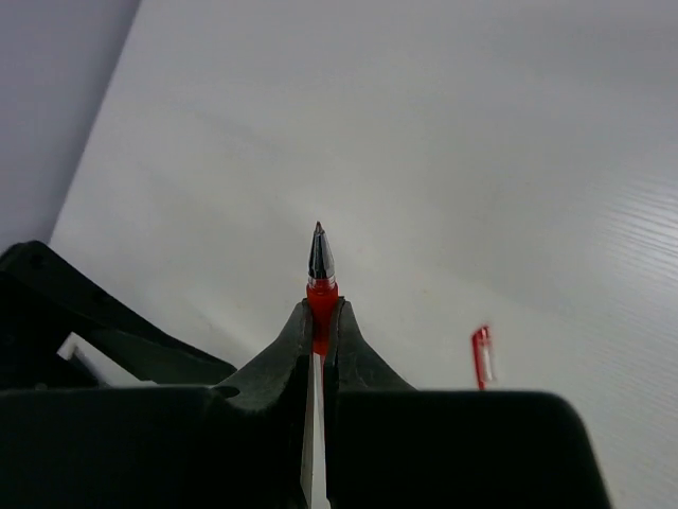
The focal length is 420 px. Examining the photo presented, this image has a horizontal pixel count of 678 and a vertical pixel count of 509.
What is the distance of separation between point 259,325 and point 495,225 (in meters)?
0.216

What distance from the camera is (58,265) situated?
20.6 cm

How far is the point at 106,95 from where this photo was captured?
57.0 centimetres

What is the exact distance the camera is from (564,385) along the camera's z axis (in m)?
0.252

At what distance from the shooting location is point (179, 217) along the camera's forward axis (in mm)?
452

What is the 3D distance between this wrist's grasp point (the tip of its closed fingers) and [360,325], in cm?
18.1

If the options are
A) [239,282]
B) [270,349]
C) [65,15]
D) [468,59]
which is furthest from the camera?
[65,15]

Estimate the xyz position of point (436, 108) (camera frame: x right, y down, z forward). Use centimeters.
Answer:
(7.4, -11.5, 32.3)

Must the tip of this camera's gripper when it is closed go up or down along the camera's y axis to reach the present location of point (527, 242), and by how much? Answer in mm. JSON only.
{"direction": "up", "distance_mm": 29}

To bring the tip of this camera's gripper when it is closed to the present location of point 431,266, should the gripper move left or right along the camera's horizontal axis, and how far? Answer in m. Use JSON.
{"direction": "right", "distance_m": 0.071}

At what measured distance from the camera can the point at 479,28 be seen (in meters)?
0.317

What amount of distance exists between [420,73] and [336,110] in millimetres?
78

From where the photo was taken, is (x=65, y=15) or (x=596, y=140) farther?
(x=65, y=15)

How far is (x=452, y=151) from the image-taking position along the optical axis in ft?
1.021

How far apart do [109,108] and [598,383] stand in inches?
24.60

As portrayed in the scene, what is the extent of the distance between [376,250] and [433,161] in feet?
0.264

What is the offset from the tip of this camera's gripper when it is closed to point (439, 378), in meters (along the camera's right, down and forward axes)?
(0.073, 0.064, 0.141)

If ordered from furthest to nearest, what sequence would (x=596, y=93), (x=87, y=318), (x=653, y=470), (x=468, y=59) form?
(x=468, y=59), (x=596, y=93), (x=653, y=470), (x=87, y=318)

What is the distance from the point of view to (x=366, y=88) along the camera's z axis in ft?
1.177

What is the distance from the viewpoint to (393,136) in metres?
0.338

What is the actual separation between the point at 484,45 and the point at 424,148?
0.088m

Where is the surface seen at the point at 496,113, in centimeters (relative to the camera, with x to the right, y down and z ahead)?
(11.2, -10.3, 30.0)

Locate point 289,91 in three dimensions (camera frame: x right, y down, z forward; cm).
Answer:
(-4.9, -16.0, 40.2)

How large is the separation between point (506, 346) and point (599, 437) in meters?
0.070

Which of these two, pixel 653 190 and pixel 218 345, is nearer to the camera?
pixel 653 190

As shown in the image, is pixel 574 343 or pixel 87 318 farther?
pixel 574 343

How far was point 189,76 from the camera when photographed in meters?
0.484
